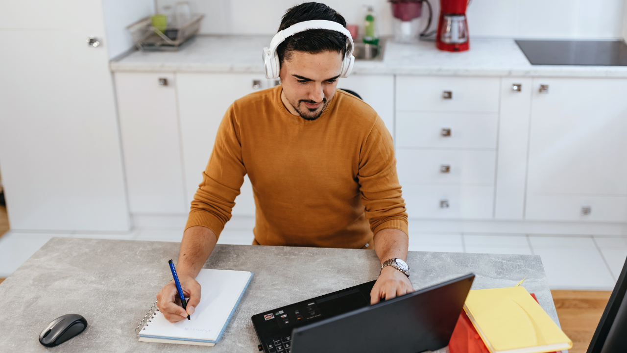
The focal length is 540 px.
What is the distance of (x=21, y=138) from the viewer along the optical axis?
8.91 ft

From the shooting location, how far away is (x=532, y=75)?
2.43 meters

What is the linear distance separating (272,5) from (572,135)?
169 cm

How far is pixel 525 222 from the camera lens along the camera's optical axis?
2793 mm

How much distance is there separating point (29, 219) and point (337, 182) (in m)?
2.12

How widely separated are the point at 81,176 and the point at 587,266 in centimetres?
251

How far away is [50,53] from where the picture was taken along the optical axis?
101 inches

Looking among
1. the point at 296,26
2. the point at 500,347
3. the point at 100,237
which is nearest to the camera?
the point at 500,347

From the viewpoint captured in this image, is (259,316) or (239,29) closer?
(259,316)

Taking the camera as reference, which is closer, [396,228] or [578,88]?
[396,228]

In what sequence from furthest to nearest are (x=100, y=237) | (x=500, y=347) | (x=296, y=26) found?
(x=100, y=237)
(x=296, y=26)
(x=500, y=347)

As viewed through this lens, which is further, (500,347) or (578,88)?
(578,88)

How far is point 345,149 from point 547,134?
4.84ft

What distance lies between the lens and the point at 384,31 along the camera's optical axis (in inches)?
119

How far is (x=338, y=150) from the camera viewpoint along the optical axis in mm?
1485

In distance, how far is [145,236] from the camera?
286 centimetres

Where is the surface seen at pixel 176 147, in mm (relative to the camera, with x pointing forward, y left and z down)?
(2719, 691, -147)

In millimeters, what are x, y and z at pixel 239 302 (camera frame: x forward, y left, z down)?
(1170, 161, 272)

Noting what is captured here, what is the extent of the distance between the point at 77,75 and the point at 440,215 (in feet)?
6.31

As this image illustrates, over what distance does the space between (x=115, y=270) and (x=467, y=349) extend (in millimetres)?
816

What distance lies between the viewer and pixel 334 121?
4.88 ft

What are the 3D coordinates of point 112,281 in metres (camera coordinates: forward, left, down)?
(1.25, 0.46, 0.24)

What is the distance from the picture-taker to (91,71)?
101 inches
